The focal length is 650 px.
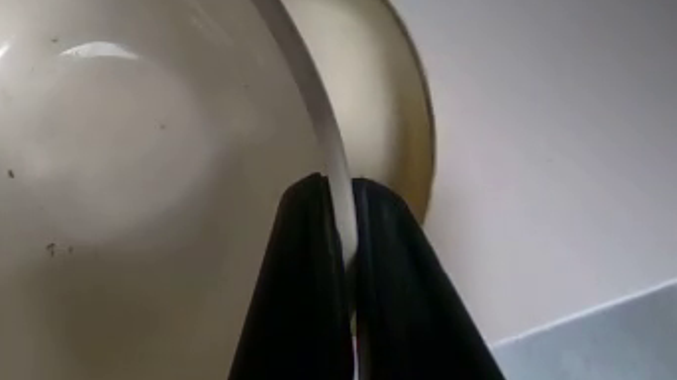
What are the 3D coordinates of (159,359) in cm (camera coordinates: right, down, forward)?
(-5.2, 4.9, 18.2)

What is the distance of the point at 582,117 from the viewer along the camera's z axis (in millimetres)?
205

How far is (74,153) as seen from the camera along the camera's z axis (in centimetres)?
18.9

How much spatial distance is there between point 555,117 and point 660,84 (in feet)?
0.10

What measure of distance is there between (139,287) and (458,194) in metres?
0.10

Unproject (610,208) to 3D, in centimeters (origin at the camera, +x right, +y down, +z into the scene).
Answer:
(8.1, 0.6, 19.7)

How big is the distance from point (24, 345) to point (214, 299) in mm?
62

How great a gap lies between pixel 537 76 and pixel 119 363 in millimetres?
157

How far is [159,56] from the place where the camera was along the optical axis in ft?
0.58

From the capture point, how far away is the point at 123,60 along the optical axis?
0.18 meters

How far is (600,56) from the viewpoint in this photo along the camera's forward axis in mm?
207

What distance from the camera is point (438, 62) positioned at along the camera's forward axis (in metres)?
0.22

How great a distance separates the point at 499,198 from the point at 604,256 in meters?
0.04

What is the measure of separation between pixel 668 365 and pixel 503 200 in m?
0.39

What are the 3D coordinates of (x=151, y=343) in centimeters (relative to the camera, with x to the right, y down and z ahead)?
(-5.5, 4.5, 18.5)

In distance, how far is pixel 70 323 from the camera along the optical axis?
19.0 cm

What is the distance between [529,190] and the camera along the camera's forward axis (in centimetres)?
20.6

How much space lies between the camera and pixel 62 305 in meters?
0.19
